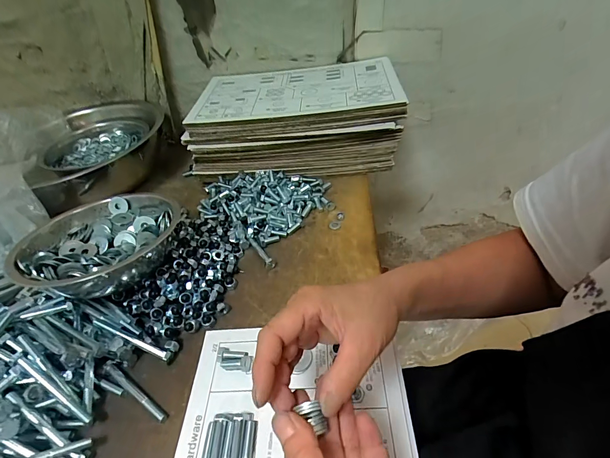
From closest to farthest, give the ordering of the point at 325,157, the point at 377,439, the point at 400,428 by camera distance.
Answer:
the point at 377,439 < the point at 400,428 < the point at 325,157

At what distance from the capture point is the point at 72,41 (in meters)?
0.69

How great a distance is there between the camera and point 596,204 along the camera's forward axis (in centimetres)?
23.5

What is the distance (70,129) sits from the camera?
0.75 m

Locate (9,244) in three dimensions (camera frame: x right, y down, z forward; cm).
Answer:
(-50.3, 2.6, 56.0)

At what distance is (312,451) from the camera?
185 millimetres

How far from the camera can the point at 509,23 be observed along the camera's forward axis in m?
0.76

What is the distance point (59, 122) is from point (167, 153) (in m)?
0.24

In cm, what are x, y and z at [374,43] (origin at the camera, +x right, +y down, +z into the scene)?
(14.8, -39.4, 69.7)

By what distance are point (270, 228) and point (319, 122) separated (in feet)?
0.66

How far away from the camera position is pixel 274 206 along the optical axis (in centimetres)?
57.9

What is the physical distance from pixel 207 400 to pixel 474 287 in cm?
29.7

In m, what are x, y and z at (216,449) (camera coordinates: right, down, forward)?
(-0.084, 0.209, 0.311)

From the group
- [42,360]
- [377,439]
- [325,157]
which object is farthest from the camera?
[325,157]

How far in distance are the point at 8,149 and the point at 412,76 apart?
2.874ft

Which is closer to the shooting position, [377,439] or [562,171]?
[377,439]

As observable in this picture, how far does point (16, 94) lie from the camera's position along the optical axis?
2.353 ft

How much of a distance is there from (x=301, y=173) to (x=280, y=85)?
19.2 cm

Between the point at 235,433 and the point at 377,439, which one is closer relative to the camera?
the point at 377,439

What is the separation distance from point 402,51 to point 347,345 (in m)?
0.69

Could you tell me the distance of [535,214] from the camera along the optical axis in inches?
11.86

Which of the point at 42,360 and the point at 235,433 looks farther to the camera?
the point at 42,360

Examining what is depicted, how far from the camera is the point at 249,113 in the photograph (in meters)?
0.58
